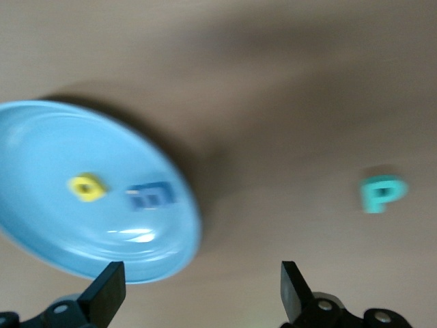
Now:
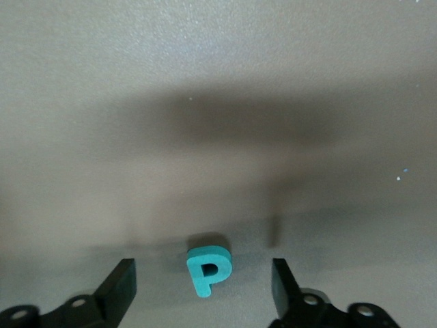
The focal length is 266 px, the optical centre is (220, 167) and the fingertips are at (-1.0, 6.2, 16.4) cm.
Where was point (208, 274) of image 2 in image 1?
[382, 195]
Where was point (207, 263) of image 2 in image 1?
[380, 188]
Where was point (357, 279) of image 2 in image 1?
out of view
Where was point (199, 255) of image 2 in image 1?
[373, 182]
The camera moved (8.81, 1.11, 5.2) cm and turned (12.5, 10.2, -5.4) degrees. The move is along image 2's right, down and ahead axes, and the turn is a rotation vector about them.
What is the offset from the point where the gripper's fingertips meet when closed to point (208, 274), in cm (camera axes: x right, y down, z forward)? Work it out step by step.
In image 1: (382, 195)
Lens distortion: small
With the camera's turn undone = (382, 195) rotated by (-12.5, -10.2, 5.4) degrees = (323, 264)
Shift in x = 323 − 208 = 115 px
Pixels from centre = 323 − 220 = 103 px
Depth = (focal length × move right − pixels from centre × move ahead) / shift = (266 × 8.81 − 103 × 5.2) / 115 = (2343.46 − 535.6) / 115 = 1807.86 / 115 = 15.7 cm
Right of the camera = (x − centre x) × depth / focal length = (208 − 220) × 15.7 / 266 = -0.7 cm
Down from the camera = (y − centre y) × depth / focal length = (274 − 167) × 15.7 / 266 = 6.3 cm
Offset = (right, down, depth) − fingertips = (-0.7, 6.3, 15.7) − (-1.0, 6.2, 16.4) = (0.3, 0.1, -0.7) cm
Is that point where the fingertips would close? yes
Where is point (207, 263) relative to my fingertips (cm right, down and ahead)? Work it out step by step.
In image 1: (380, 188)
Lens distortion: small
With the camera's turn undone = (380, 188) rotated by (-12.5, -10.2, 5.4) degrees = (322, 257)
Shift in x = 322 − 207 = 115 px
Pixels from centre = 322 − 220 = 102 px
Depth = (focal length × move right − pixels from centre × move ahead) / shift = (266 × 8.81 − 102 × 5.2) / 115 = (2343.46 − 530.4) / 115 = 1813.06 / 115 = 15.8 cm
Right of the camera = (x − centre x) × depth / focal length = (207 − 220) × 15.8 / 266 = -0.8 cm
Down from the camera = (y − centre y) × depth / focal length = (263 − 167) × 15.8 / 266 = 5.7 cm
Offset = (right, down, depth) − fingertips = (-0.8, 5.7, 15.8) − (-1.0, 6.2, 16.4) = (0.2, -0.5, -0.6) cm
Is that point where the fingertips would close? yes
